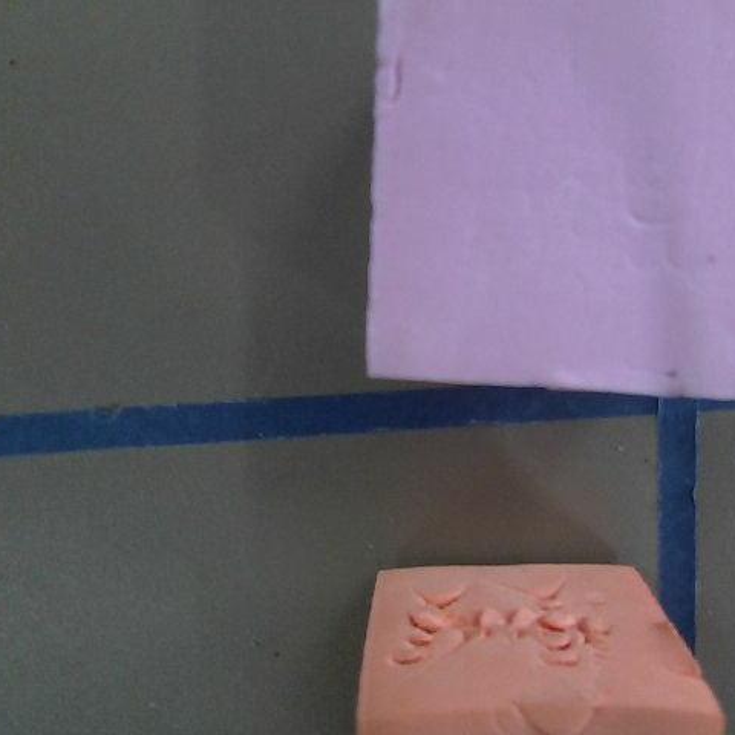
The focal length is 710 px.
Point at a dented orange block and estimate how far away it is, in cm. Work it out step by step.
Position in the image: (525, 653)
Endpoints: (363, 649), (689, 649)
Size in the image = 689 - 363 = 326 px
Physical size ≈ 6.0 cm
Depth = focal length × physical size / size in the image = 710 × 6.0 / 326 = 13.1 cm
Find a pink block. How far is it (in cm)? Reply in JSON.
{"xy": [588, 192], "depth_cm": 10.3}
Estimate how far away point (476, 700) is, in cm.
11.9
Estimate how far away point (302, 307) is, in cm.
16.2
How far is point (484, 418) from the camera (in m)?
0.169
